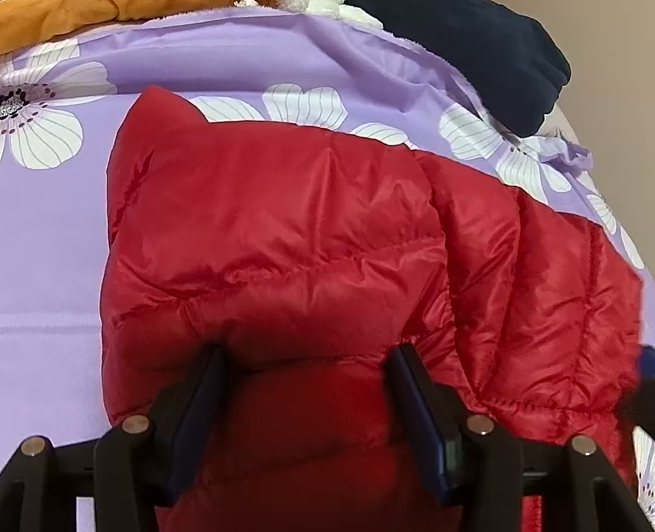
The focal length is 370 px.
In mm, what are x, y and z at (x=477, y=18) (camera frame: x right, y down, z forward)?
(186, -298, 348)

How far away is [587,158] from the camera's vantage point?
1.479ft

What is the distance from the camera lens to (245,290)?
0.10 m

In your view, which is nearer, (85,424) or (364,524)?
(364,524)

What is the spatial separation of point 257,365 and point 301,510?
1.79 inches

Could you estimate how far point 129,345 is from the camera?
0.10 metres

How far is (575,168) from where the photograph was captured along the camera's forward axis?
45.1 cm

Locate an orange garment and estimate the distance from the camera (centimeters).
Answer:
(100, 6), 22.0 centimeters

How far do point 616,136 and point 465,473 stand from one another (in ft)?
3.55

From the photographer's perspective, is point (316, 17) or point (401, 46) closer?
point (316, 17)

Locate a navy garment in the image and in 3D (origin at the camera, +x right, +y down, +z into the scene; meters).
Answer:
(461, 30), at (0.162, -0.275, 0.349)

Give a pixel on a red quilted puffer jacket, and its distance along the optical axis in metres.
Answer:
(311, 253), 0.108 metres

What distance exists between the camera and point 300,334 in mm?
104

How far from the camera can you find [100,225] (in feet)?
0.69

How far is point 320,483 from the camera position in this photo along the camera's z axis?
8.7 cm

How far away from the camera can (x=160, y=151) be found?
12.1cm

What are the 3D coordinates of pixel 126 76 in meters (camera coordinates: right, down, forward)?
(-0.181, -0.172, 0.266)

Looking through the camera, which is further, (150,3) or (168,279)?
(150,3)

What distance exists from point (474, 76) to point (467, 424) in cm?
41.6

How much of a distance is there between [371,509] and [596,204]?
1.877 ft
